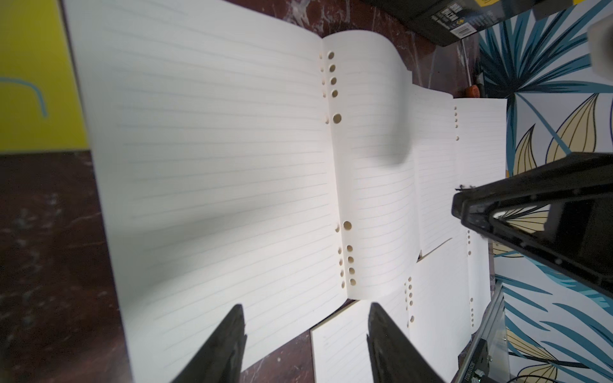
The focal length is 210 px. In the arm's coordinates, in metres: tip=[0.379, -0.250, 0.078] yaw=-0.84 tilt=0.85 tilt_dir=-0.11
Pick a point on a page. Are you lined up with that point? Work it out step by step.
Page: pixel (367, 73)
Going straight down, the gripper lands at: (249, 278)
Offset right in the picture ≈ 0.090 m
Offset up in the picture ≈ 0.147 m
Picture right, in the arm's axes = (cos(yaw), sin(yaw)) = (cos(-0.84), sin(-0.84)) = (0.667, -0.745)
Picture up, in the arm's axes = (-sin(yaw), cos(yaw)) = (0.745, 0.667)
Move = offset right × picture right + offset up × picture up = 0.090 × (0.667, -0.745) + 0.147 × (0.745, 0.667) = (0.170, 0.031) m
Target = tip + move = (0.379, -0.250) + (0.170, 0.031) = (0.549, -0.219) m
Distance to move = √(0.170² + 0.031²) = 0.173 m
Lined up (within 0.02 m)? 0.173 ≥ 0.02, so no
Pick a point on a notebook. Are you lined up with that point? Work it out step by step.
Notebook: pixel (269, 137)
Going straight down, the gripper lands at: (249, 278)
Offset right in the picture ≈ 0.012 m
Offset up in the picture ≈ 0.086 m
Picture right, in the arm's axes = (cos(yaw), sin(yaw)) = (cos(-0.84), sin(-0.84)) = (0.667, -0.745)
Picture up, in the arm's axes = (-sin(yaw), cos(yaw)) = (0.745, 0.667)
Move = offset right × picture right + offset up × picture up = 0.012 × (0.667, -0.745) + 0.086 × (0.745, 0.667) = (0.072, 0.048) m
Target = tip + move = (0.379, -0.250) + (0.072, 0.048) = (0.451, -0.202) m
Distance to move = √(0.072² + 0.048²) = 0.087 m
Lined up (within 0.02 m)? 0.087 ≥ 0.02, so no
